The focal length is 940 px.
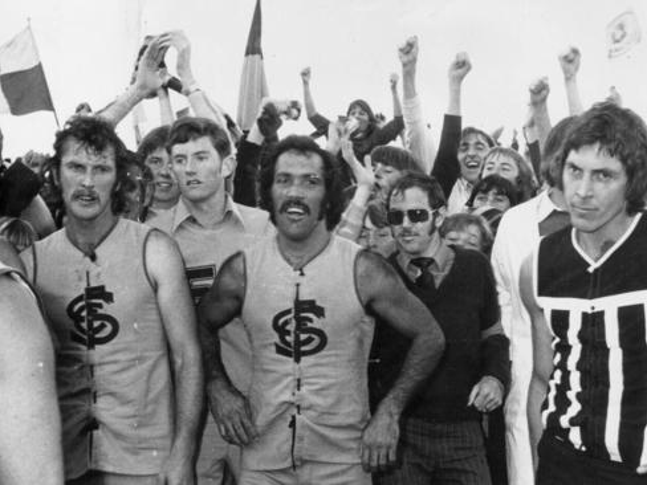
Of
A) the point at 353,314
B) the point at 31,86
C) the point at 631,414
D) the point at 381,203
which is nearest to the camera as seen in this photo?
the point at 631,414

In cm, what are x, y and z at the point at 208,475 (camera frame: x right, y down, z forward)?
(-59, 120, 480)

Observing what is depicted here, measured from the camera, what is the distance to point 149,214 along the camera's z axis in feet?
19.3

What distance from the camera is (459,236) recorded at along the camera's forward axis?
18.7 ft

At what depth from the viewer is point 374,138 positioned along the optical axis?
8.46 m

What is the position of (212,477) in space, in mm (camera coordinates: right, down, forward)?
(-570, 1212, 4808)

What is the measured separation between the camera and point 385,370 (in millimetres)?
4902

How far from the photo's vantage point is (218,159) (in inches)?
209

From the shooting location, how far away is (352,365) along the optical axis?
4.27 metres

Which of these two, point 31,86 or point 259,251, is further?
point 31,86

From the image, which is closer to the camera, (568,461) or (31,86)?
(568,461)

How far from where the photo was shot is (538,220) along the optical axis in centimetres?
513

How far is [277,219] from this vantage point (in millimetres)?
4487

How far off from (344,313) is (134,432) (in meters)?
1.06

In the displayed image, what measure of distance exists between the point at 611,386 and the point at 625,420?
13 centimetres

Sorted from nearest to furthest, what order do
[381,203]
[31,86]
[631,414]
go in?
[631,414]
[381,203]
[31,86]

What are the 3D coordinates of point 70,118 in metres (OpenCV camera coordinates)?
(-1.24, -0.61, 4.56)

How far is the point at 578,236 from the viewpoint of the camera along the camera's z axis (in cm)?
392

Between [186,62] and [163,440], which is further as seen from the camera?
[186,62]

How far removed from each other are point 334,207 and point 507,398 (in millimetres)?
1471

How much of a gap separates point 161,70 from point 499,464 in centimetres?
408

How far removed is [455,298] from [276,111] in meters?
2.27

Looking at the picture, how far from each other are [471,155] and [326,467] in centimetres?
426
